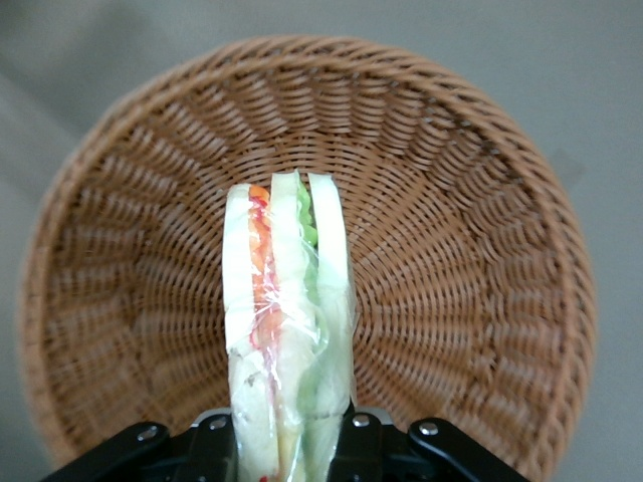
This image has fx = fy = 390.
Operator: How distant is the sandwich at (x=286, y=332) from the spot at pixel (x=265, y=396)? Use a full sentence.
Robot: The direct distance between the spot at pixel (x=265, y=396) and the sandwich at (x=286, y=332) works out to 1.9 centimetres.
Operator: For this photo, is the spot at pixel (x=224, y=140) or the spot at pixel (x=213, y=442) closer to the camera? Use a full sentence.
Robot: Of the two, the spot at pixel (x=224, y=140) and the spot at pixel (x=213, y=442), the one nearest the camera is the spot at pixel (x=213, y=442).
Operator: Give me the depth of the sandwich at (x=286, y=332). Use a full sentence.
Robot: The camera's distance to the sandwich at (x=286, y=332) comes out to 12.1 centimetres.
Operator: What's the camera's distance to the spot at pixel (x=527, y=292)? Use a full sentence.
Robot: The camera sees the spot at pixel (x=527, y=292) at a depth of 21.9 centimetres.
Operator: Range to the spot at pixel (x=55, y=280)? Use a full sentence.
Robot: The scene depth at the spot at pixel (x=55, y=280) is 19.9 centimetres.
